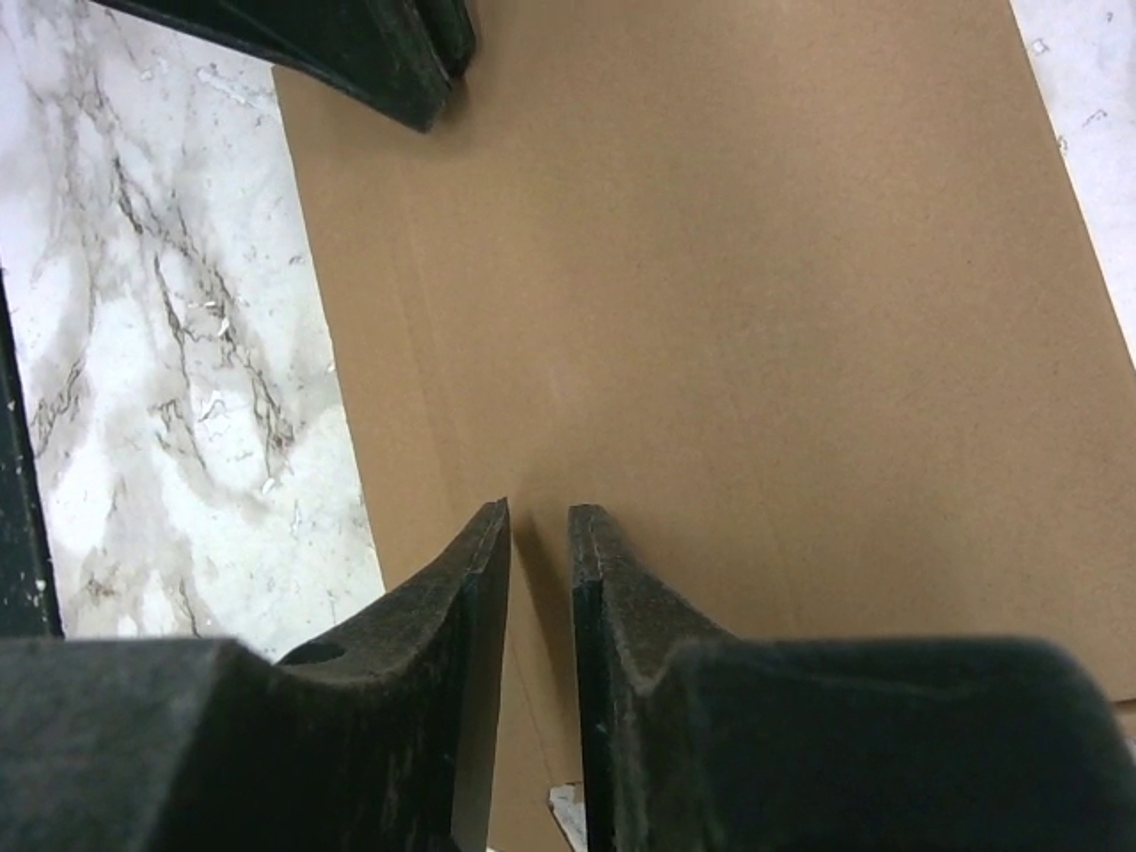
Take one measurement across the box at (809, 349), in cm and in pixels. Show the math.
Actual size ≈ 17.0 cm
Endpoints: (361, 466), (1099, 274)
Size in pixels = √((1099 − 361)² + (466 − 274)²) = 763 px
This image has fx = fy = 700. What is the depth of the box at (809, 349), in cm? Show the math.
Depth = focal length × actual size / size in pixels = 700 × 17.0 / 763 = 15.6 cm
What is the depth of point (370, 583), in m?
0.212
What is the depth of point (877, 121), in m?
0.145
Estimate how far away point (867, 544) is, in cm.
14.2
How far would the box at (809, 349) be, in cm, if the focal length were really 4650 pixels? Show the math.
Depth = focal length × actual size / size in pixels = 4650 × 17.0 / 763 = 103.6 cm
